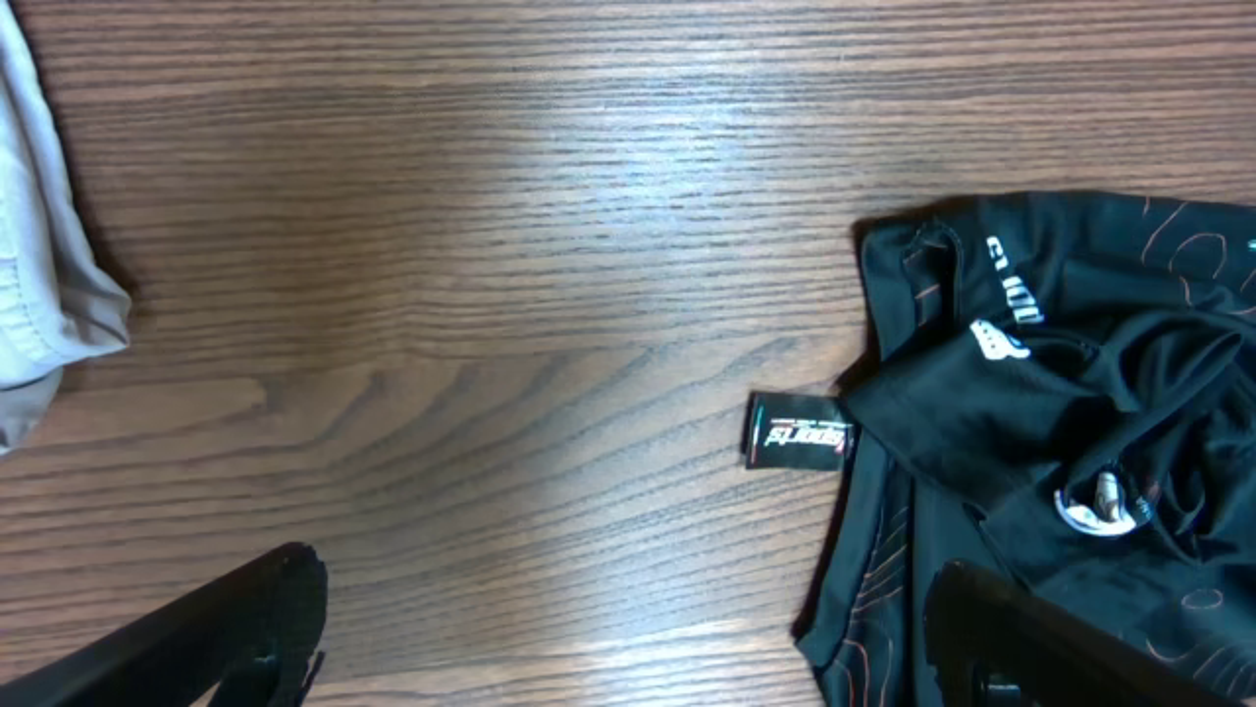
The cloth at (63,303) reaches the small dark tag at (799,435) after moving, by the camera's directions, 9 inches right, 2 inches down and 3 inches forward.
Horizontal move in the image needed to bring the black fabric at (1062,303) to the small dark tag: left.
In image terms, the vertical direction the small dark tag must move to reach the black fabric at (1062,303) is up.
